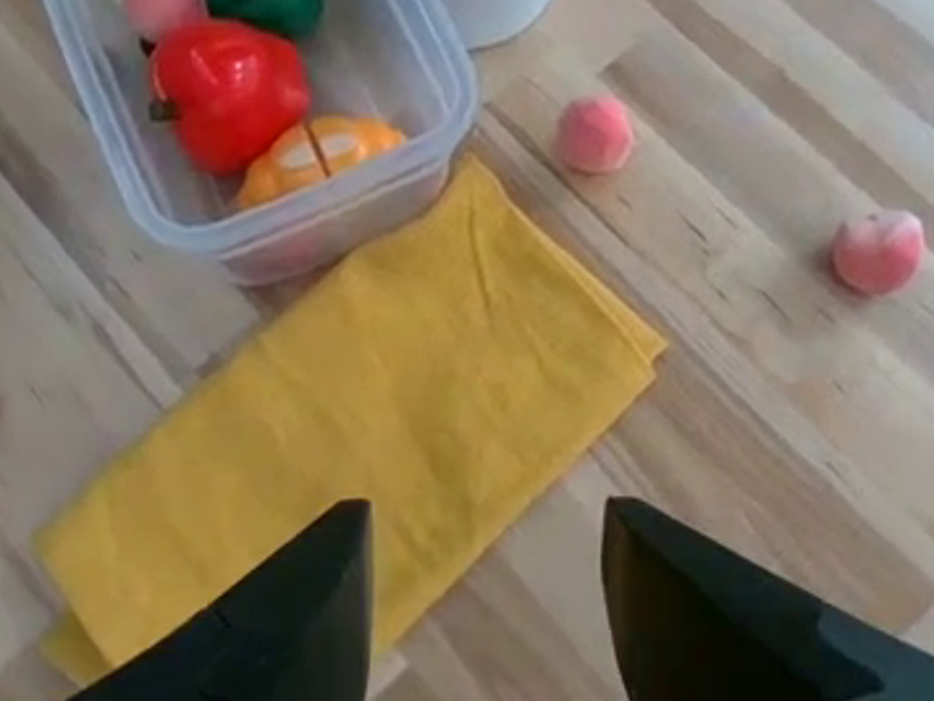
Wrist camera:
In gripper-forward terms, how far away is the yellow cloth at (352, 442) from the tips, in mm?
204 millimetres.

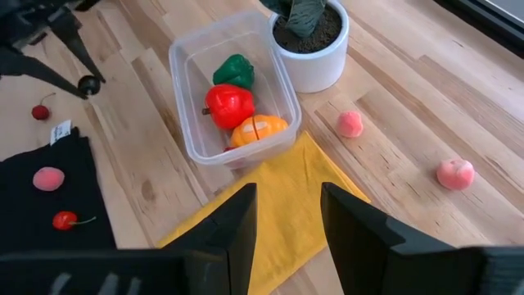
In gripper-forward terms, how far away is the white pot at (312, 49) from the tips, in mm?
223 millimetres.

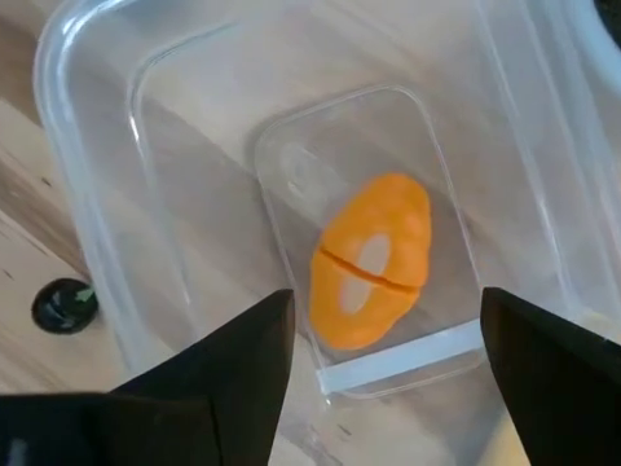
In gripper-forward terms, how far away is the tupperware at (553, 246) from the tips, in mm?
65 millimetres.

